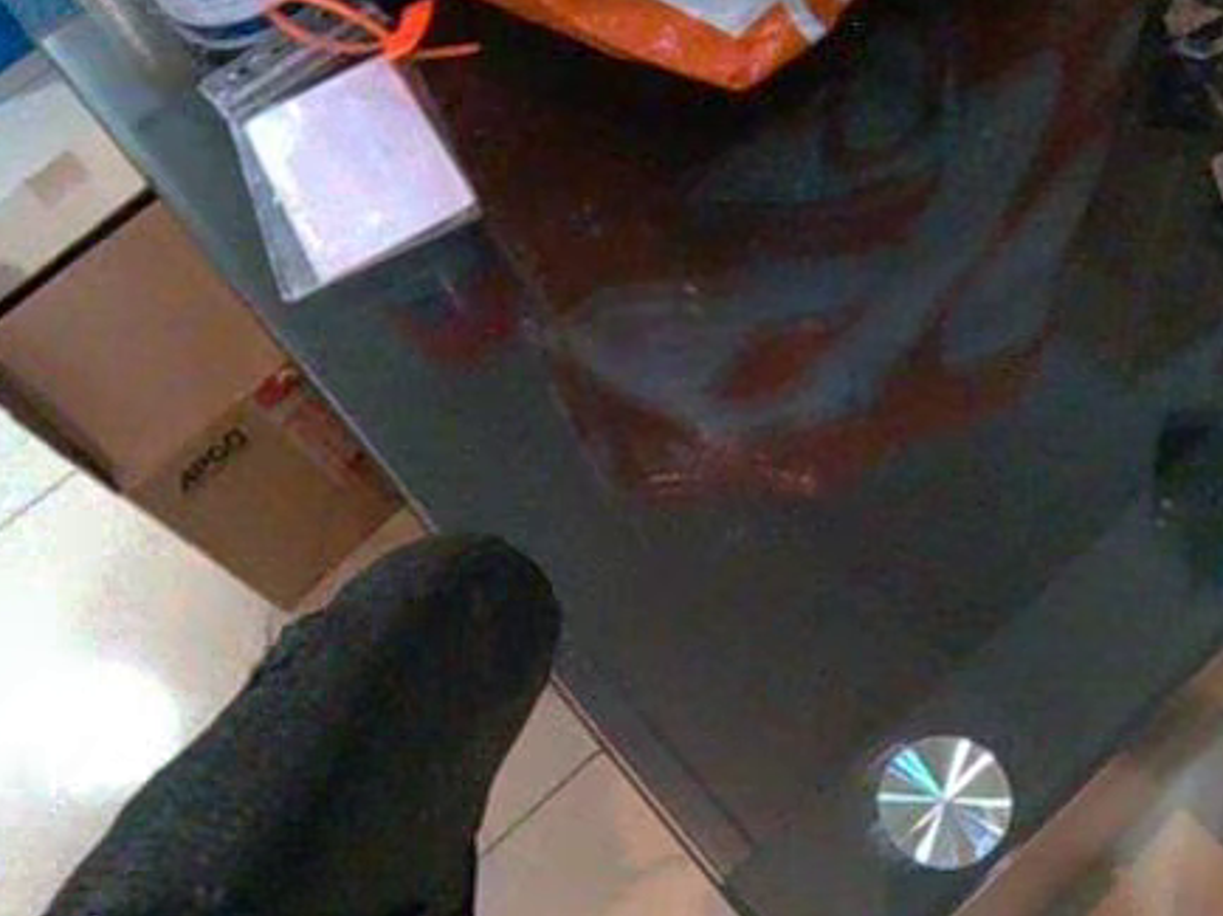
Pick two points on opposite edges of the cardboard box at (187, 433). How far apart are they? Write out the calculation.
Real size: about 28.2 cm
Opposite edges: (56, 275), (311, 583)
Size in pixels = sqrt((311 - 56)^2 + (583 - 275)^2) = 400 px
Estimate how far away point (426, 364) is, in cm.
30.4
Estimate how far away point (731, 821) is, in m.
0.251
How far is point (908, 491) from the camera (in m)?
0.274
